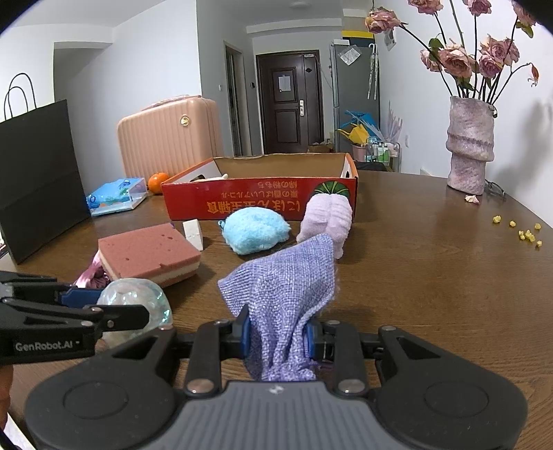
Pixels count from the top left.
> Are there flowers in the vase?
Yes, pink ones.
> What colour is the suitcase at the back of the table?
The suitcase is a peachy pink.
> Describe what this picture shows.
A black gripper is over a dark wooden table holding crumpled cloths, a red box, a pinkish brick-like block and a vase of flowers, with a room and a dark door behind.
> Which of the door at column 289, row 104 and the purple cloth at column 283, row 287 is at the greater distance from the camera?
the door
